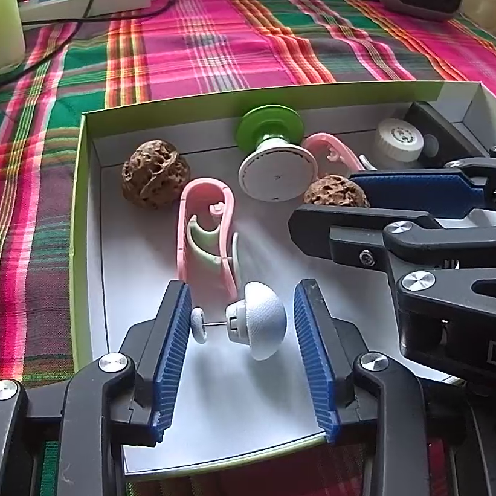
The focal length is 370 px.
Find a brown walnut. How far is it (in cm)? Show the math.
Location: (333, 191)
Edges: (307, 188), (363, 191)
Size in pixels = sqrt((363 - 307)^2 + (191 - 188)^2) = 56 px
Real size: about 2.2 cm
Distance from the camera = focal length * real size / size in pixels = 370 * 2.2 / 56 = 14.5 cm
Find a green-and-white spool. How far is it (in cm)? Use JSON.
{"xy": [272, 161], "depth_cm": 15.2}
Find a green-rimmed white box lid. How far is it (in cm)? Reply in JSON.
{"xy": [85, 209], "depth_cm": 13.4}
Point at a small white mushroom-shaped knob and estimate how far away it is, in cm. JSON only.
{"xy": [257, 321], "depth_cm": 10.8}
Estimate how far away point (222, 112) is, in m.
0.175
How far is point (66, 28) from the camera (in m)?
0.307
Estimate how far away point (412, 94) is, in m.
0.197
